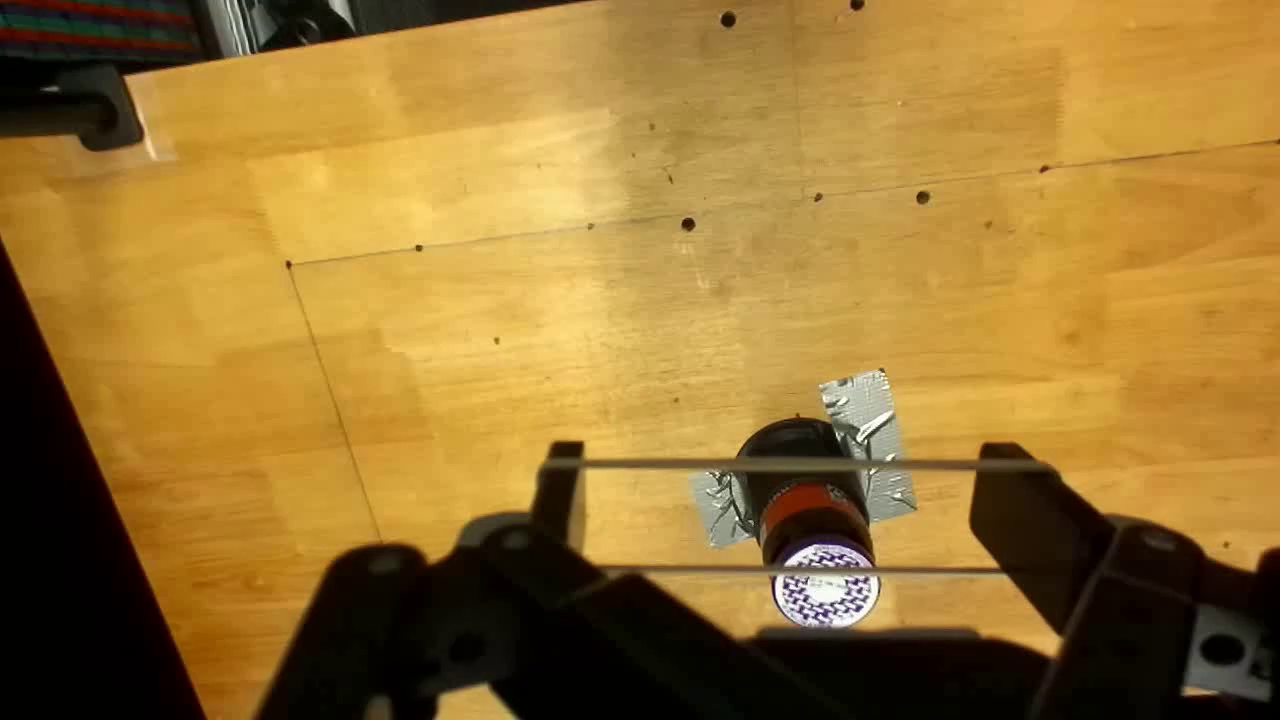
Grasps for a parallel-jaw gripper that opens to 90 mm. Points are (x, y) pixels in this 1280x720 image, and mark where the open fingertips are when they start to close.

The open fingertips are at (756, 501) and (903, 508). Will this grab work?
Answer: No

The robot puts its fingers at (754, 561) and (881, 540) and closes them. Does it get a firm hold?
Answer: Yes

